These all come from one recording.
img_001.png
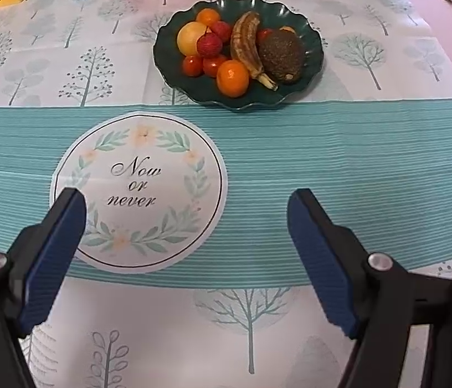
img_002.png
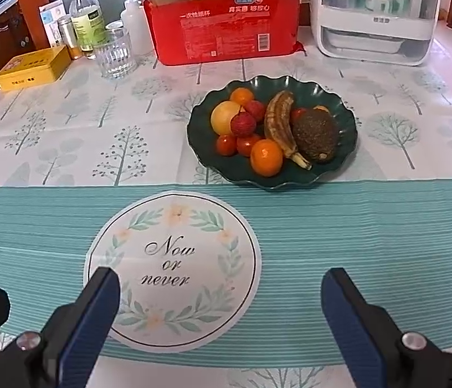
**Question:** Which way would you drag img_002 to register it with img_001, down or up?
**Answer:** up

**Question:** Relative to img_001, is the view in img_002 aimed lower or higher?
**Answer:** higher

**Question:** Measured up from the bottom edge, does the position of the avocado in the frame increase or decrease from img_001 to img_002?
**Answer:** decrease

